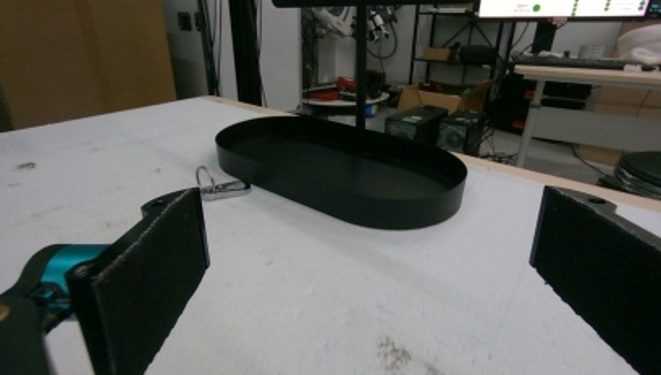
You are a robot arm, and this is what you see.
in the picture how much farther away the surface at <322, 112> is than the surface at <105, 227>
My estimate is 2.84 metres.

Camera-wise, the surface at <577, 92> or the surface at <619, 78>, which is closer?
Going with the surface at <619, 78>.

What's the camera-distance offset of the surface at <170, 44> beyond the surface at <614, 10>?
0.97 metres.

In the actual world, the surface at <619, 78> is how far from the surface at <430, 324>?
Around 1.41 metres.

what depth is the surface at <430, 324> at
I'd say 0.20 metres.

